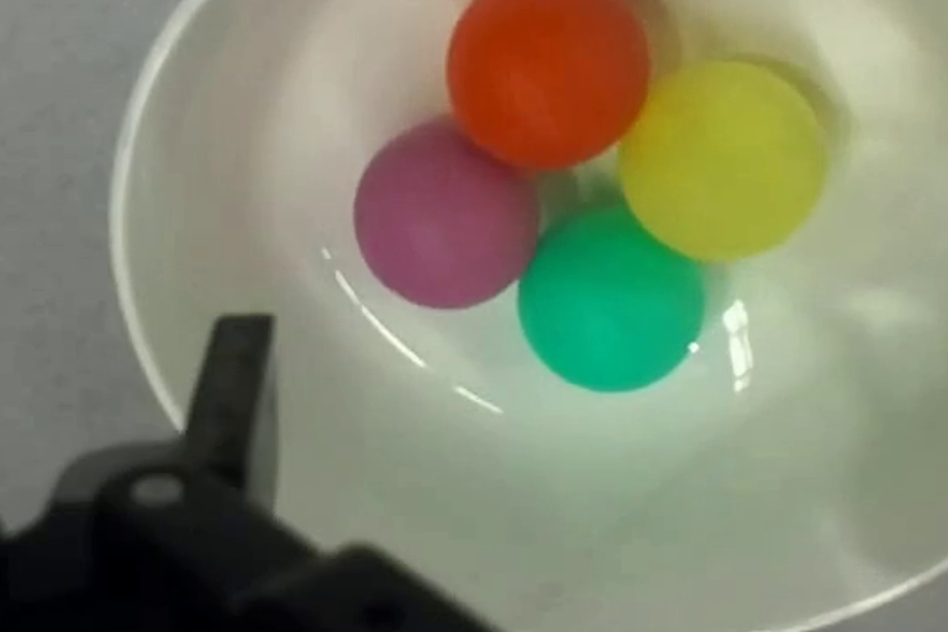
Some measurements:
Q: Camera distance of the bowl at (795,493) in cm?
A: 27.9
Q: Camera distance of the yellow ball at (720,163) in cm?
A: 25.5
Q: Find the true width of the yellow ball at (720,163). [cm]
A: 3.8
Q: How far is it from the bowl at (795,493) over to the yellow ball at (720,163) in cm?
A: 7.7
